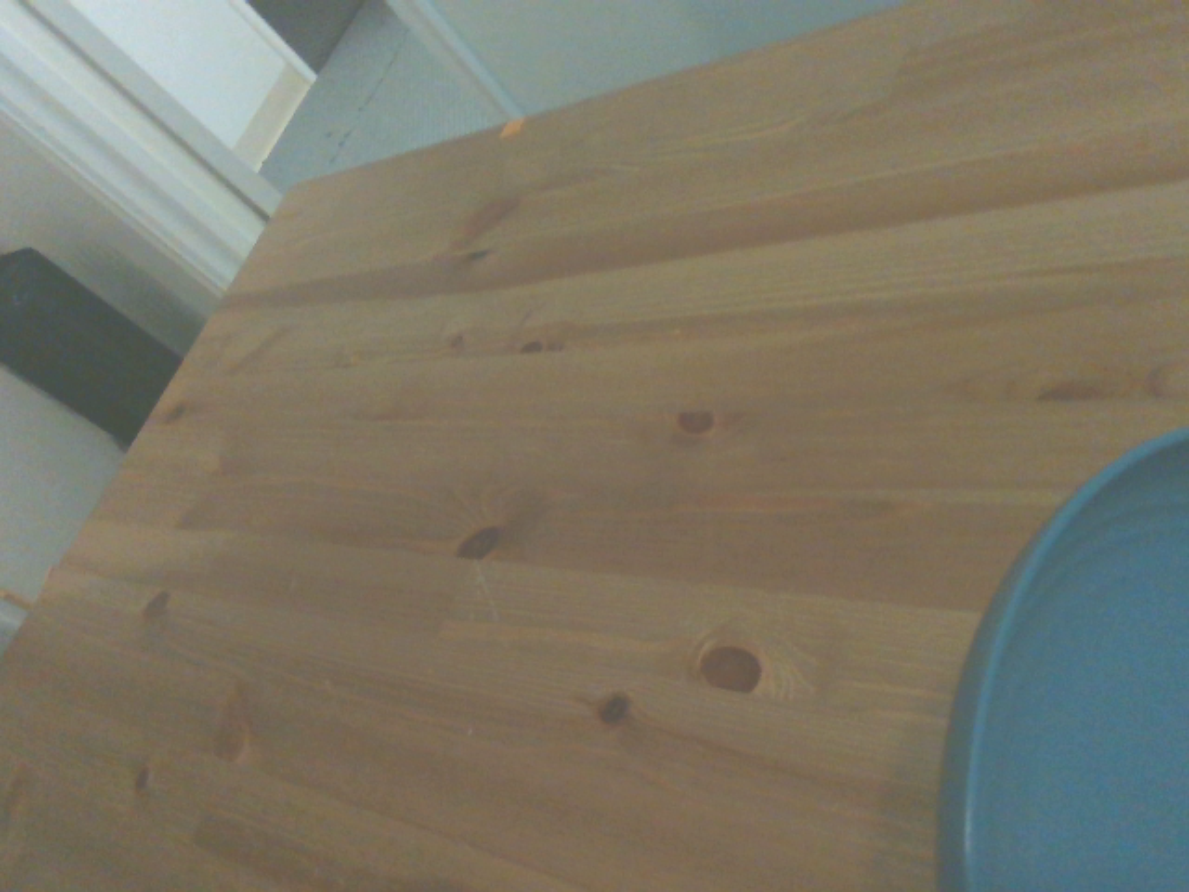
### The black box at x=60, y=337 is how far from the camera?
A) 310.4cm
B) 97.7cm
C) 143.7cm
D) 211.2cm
D

